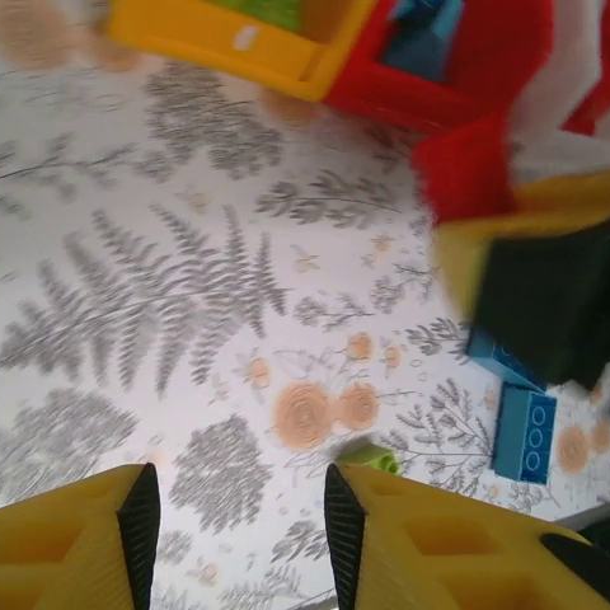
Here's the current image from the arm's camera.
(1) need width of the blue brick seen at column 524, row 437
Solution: 3.8 centimetres
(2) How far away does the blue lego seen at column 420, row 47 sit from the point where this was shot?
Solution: 29.6 centimetres
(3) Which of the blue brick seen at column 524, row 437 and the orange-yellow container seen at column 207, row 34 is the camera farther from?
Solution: The blue brick
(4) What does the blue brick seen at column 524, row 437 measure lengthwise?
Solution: 6.2 centimetres
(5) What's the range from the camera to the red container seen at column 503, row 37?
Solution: 30.9 centimetres
